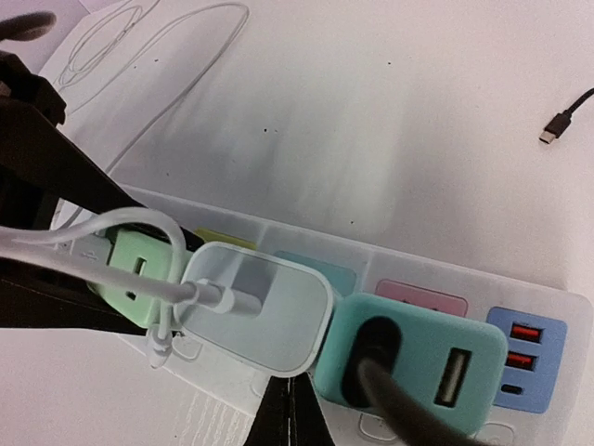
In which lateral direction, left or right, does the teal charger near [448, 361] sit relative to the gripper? right
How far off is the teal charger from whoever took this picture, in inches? 2.2 inches
